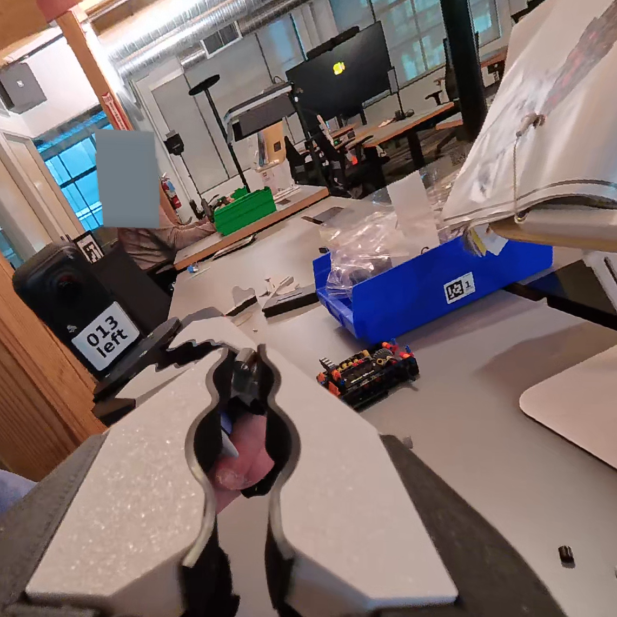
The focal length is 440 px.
1. What is the true 3D distance from the surface at (241, 404) to the surface at (604, 2)?
Options: 9.8in | 14.9in
14.9in
2. Work out how far the surface at (604, 2) is from the camera's viewpoint.
Options: 100.0in | 15.1in | 28.4in | 53.3in
15.1in
3. depth of the surface at (310, 553)
Options: 2.5in | 4.2in
2.5in
4. From where this photo was taken, how far away is the surface at (577, 289)?
Options: 11.0in | 16.1in | 34.6in | 23.6in
23.6in
5. How far is the surface at (423, 306) from where the picture was taken?
Options: 262.4in | 55.2in | 25.3in | 120.3in
25.3in
